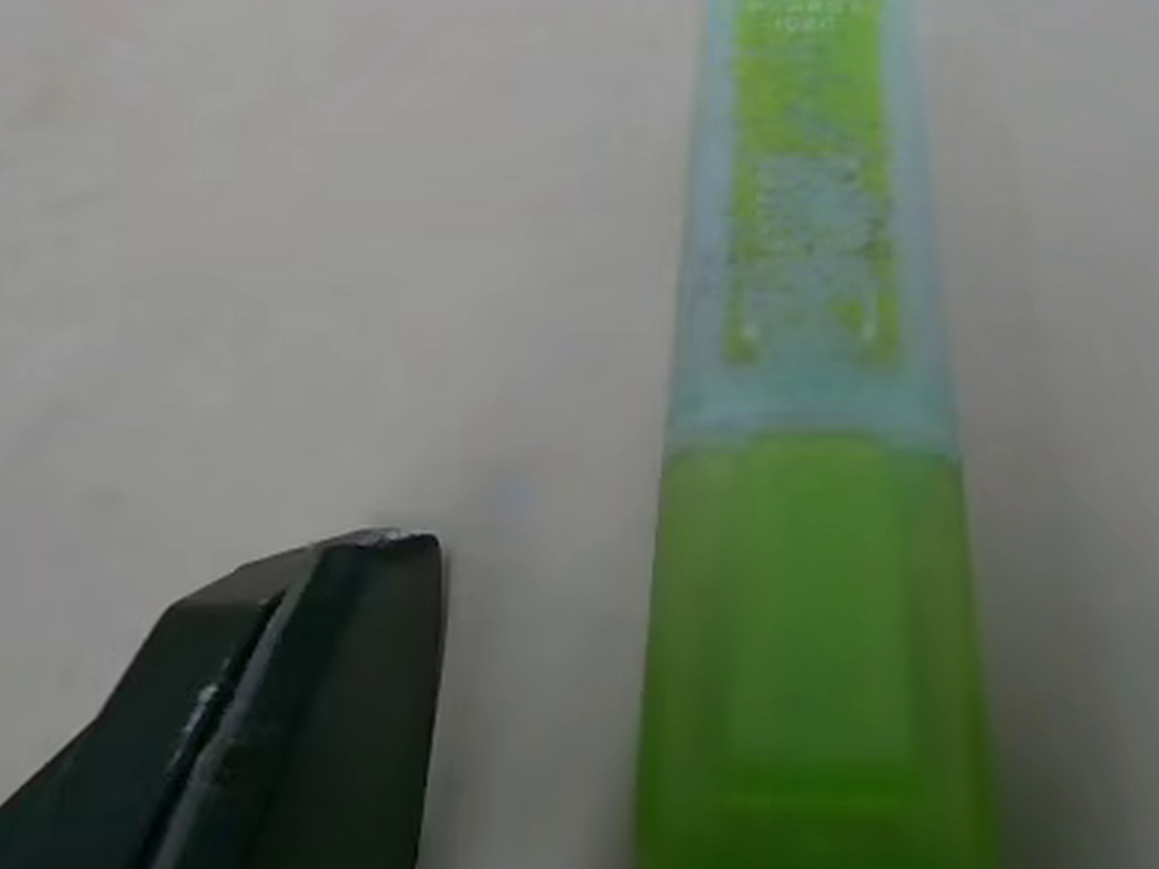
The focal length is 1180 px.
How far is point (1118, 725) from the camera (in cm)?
9.3
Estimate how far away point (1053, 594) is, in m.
0.100
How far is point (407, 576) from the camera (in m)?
0.082
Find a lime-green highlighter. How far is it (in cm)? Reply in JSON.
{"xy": [816, 751], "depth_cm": 7.1}
